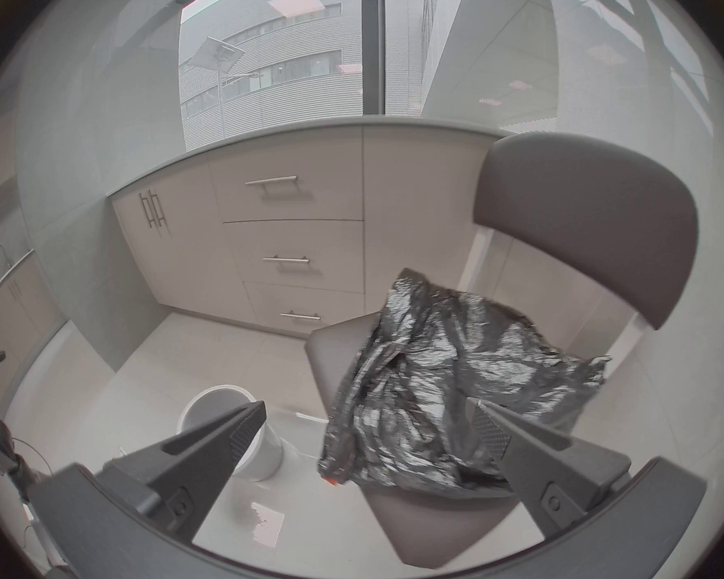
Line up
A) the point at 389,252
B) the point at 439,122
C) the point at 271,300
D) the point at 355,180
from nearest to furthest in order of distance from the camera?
the point at 439,122 → the point at 355,180 → the point at 389,252 → the point at 271,300

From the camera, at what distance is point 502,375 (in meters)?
0.263

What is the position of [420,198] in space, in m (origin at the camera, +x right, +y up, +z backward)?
(0.132, 0.204, -0.450)

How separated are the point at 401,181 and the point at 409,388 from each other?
41.1 cm

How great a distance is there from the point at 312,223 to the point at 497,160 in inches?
17.32

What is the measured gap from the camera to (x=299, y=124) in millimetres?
394

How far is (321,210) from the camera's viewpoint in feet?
1.676

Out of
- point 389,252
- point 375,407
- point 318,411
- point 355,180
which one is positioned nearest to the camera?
point 375,407

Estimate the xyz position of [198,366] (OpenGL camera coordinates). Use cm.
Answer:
(-73.6, -33.8, -76.8)

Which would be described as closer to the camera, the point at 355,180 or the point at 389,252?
the point at 355,180

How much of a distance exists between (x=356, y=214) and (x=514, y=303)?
507mm

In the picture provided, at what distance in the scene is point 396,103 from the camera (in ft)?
2.230

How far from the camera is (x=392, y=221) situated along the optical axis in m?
0.493

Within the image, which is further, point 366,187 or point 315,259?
point 315,259

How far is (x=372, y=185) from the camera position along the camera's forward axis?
45.4cm

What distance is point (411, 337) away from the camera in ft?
0.970

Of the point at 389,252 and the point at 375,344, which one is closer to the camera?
the point at 375,344

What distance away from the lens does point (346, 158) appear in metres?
0.427

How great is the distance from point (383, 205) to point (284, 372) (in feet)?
2.306

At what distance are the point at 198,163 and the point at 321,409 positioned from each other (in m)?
0.878

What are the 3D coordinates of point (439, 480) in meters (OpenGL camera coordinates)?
(0.072, -0.175, -0.145)

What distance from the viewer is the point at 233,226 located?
580mm

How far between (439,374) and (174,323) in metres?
1.408
